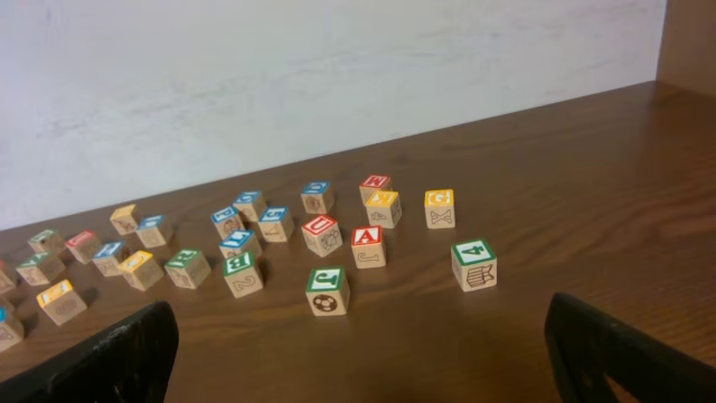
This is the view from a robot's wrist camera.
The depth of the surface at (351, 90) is 58.3 cm.
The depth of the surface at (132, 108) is 56.1 cm.
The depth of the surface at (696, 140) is 43.8 cm.
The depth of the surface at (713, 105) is 50.2 cm.
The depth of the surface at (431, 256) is 35.8 cm.
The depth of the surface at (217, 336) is 32.8 cm.
